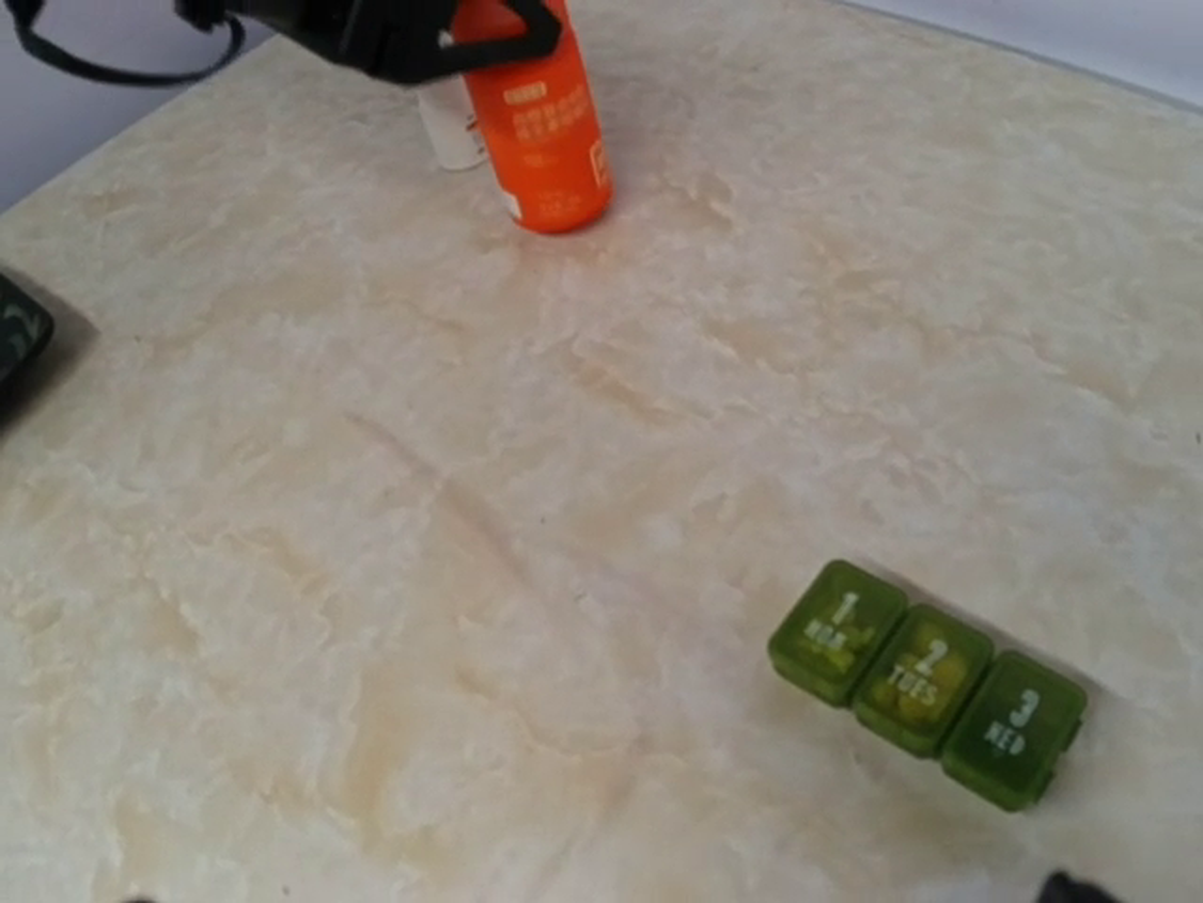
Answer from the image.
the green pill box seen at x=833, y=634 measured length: 0.041 m
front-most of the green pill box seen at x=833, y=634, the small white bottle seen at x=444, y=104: The green pill box
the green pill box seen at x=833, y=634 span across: 0.028 m
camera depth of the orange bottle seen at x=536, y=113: 0.406 m
